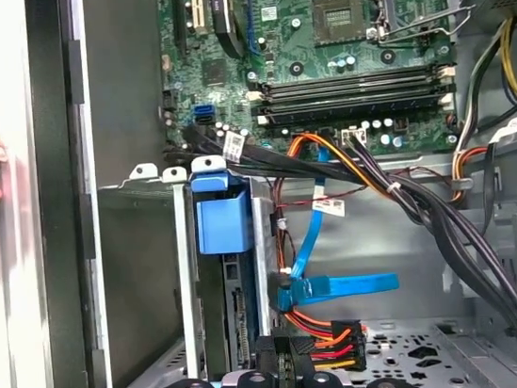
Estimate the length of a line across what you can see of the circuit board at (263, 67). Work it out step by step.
Physical size ≈ 22.8 cm
Edges: (162, 67), (438, 67)
Apparent size = 438 − 162 = 276 px
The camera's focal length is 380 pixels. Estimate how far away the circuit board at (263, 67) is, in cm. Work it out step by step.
Depth = focal length × physical size / apparent size = 380 × 22.8 / 276 = 31.4 cm
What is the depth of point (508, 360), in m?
0.243
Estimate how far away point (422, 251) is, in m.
0.317
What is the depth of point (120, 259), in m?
0.236
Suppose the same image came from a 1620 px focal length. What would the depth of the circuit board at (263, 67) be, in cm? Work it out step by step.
Depth = focal length × physical size / apparent size = 1620 × 22.8 / 276 = 133.8 cm
